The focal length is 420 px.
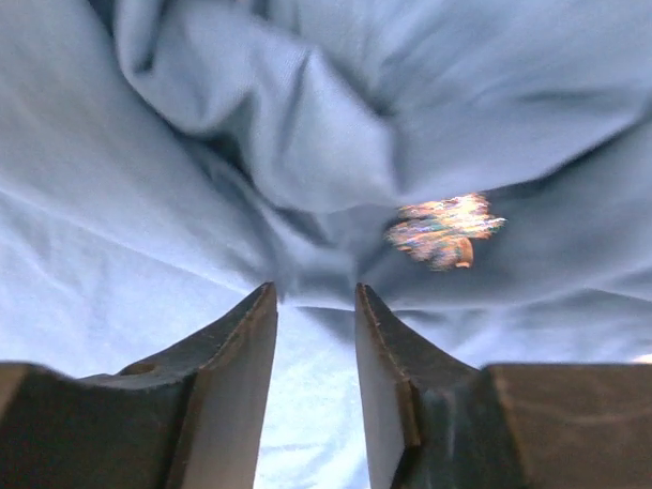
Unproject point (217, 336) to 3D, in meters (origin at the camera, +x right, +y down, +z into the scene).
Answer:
(-0.025, 0.021, 0.096)

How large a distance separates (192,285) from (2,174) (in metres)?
0.091

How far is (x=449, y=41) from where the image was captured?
14.0 centimetres

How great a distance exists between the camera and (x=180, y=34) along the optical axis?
0.115 m

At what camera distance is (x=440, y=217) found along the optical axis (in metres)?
0.166

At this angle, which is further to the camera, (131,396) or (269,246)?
(269,246)

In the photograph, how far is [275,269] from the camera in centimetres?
16.4

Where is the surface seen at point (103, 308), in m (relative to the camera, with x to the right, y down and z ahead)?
(-0.123, 0.035, 0.231)

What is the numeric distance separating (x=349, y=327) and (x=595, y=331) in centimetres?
10.9

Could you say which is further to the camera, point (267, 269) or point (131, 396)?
point (267, 269)

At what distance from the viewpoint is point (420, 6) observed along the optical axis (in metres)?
0.137

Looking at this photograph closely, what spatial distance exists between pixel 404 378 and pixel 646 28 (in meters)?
0.123

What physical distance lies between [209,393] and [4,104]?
123 mm

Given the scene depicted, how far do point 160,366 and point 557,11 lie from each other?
13.4 centimetres

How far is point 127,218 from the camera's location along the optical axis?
0.486ft

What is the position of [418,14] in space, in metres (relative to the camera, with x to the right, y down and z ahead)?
(0.031, -0.077, 0.139)

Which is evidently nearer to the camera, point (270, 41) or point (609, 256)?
point (270, 41)

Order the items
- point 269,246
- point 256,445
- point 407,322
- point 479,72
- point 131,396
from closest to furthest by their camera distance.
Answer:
1. point 131,396
2. point 256,445
3. point 479,72
4. point 269,246
5. point 407,322

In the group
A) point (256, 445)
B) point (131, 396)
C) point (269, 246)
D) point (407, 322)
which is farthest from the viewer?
point (407, 322)

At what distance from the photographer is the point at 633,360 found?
0.189m

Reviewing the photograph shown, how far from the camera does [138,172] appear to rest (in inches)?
5.25

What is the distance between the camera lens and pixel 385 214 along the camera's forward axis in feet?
0.545

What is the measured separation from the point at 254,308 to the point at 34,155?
3.70 inches
